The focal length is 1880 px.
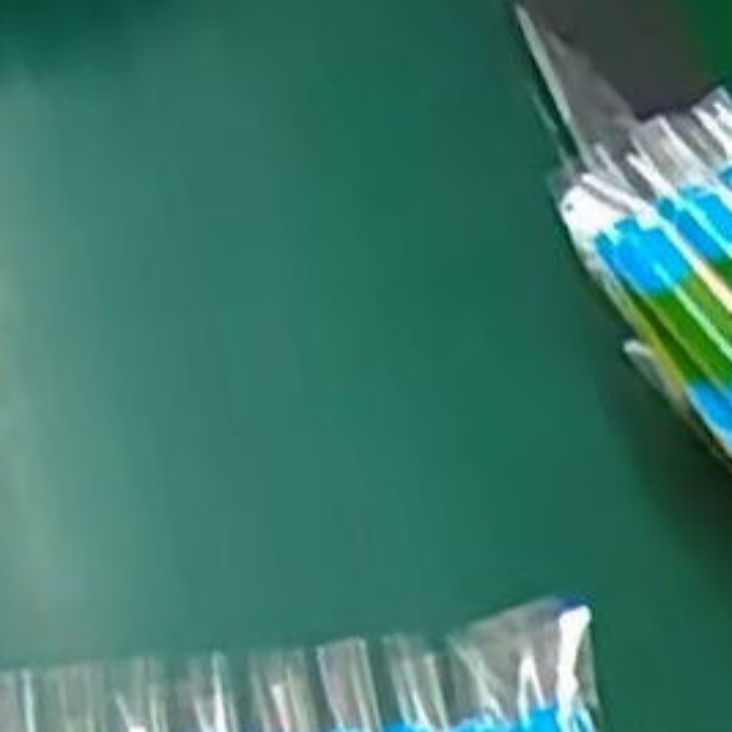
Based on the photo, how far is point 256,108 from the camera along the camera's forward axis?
54.1cm

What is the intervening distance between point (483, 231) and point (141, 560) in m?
0.199

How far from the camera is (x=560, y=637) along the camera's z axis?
423 millimetres

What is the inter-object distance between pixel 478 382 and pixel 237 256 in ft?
0.273

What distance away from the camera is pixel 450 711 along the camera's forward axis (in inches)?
16.30

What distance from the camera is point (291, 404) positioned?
613 mm

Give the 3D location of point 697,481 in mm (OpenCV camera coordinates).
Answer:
(95, 33, 556)

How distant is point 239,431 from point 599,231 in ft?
0.691

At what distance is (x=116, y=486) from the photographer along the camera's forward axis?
2.134 feet

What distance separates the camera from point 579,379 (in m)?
0.565

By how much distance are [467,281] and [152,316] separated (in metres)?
0.112

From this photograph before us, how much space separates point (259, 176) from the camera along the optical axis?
0.559 m

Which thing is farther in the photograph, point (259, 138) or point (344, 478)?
point (344, 478)

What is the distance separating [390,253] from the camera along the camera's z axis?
557mm

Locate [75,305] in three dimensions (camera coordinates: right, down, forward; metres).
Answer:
(-0.094, -0.020, 0.606)

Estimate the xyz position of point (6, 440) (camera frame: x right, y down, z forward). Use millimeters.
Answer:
(-125, 26, 648)

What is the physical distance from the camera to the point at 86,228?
58.4 cm

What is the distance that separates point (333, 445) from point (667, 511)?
4.41 inches

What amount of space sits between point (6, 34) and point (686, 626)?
0.268m
